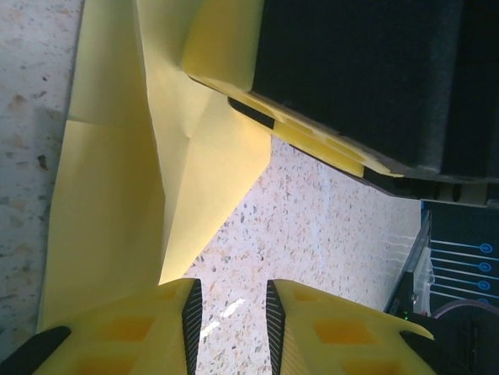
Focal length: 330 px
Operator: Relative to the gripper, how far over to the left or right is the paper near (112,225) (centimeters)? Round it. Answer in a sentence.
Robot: Laterally, the paper near (112,225) lies away from the gripper tips by 4 cm left.
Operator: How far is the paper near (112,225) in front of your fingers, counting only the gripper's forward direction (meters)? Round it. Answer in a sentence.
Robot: Ignoring sideways offset, the paper near (112,225) is ahead of the fingertips along the gripper's pointing direction by 0.01 m.
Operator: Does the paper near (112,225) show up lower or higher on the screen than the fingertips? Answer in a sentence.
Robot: In the image, the paper near (112,225) appears higher than the fingertips.
